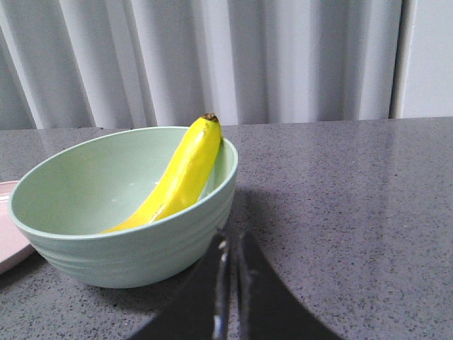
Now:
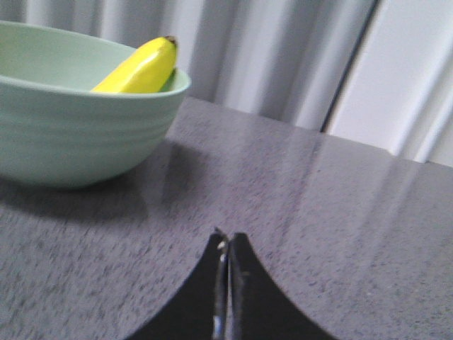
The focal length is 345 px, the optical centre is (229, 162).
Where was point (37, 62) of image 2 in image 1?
[110, 164]
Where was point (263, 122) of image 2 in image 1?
[324, 129]
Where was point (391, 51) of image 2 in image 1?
[443, 15]
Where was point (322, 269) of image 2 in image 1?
[420, 308]
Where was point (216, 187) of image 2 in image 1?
[292, 232]
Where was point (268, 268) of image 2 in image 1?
[363, 322]
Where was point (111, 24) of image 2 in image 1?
[158, 83]
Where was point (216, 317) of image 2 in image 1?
on the gripper
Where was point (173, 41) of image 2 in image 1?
[213, 117]
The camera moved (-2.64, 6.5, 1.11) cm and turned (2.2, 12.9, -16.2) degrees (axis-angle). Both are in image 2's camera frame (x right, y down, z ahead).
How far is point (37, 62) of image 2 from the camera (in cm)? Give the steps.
Match in image 1: (110, 164)
Lens distortion: small
With the camera's turn undone = (110, 164) rotated by (-2.2, -12.9, 16.2) degrees = (18, 129)
Disparity in y = 129 − 62 = 67 px
Pixels from centre = 129 − 162 = -33 px
Depth = (focal length × move down − pixels from centre × move ahead) / disparity = (345 × 6.5 − (-33) × 1.11) / 67 = (2242.5 − (-36.63)) / 67 = 2279.13 / 67 = 34.0 cm
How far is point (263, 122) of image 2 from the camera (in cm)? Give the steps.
Match in image 1: (324, 129)
Lens distortion: small
With the camera's turn undone = (324, 129) rotated by (-2.2, -12.9, 16.2) degrees = (248, 159)
Disparity in y = 159 − 122 = 37 px
Pixels from centre = 159 − 162 = -3 px
Depth = (focal length × move down − pixels from centre × move ahead) / disparity = (345 × 6.5 − (-3) × 1.11) / 37 = (2242.5 − (-3.33)) / 37 = 2245.83 / 37 = 60.7 cm
